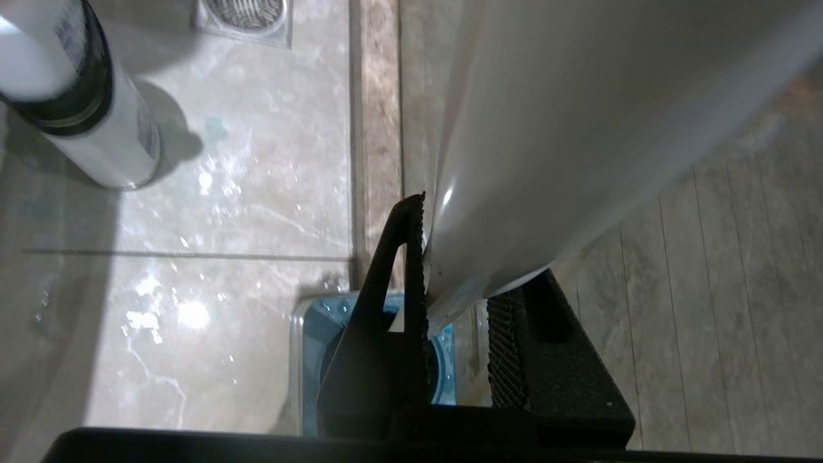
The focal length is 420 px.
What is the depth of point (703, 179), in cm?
64.4
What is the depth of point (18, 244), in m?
0.346
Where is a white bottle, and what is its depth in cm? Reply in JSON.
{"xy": [67, 87], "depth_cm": 22.8}
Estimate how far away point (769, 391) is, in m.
0.611
